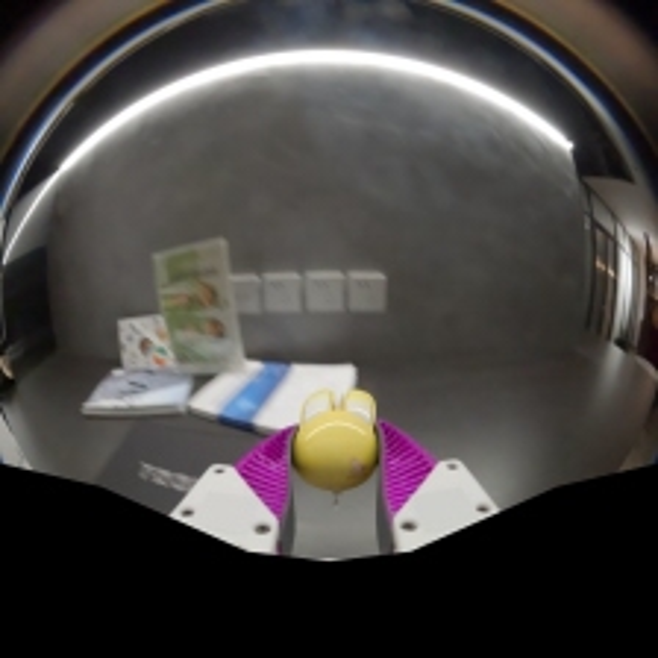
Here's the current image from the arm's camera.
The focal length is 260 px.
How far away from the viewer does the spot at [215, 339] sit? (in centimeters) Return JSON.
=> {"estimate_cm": 56.3}
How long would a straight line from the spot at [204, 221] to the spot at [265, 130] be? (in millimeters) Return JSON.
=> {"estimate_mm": 285}
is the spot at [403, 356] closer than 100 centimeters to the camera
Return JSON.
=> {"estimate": true}
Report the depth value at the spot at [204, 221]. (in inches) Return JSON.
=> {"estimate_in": 21.8}
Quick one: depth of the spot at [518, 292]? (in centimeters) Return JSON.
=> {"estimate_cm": 62.0}
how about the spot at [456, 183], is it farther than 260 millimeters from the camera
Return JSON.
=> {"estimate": true}
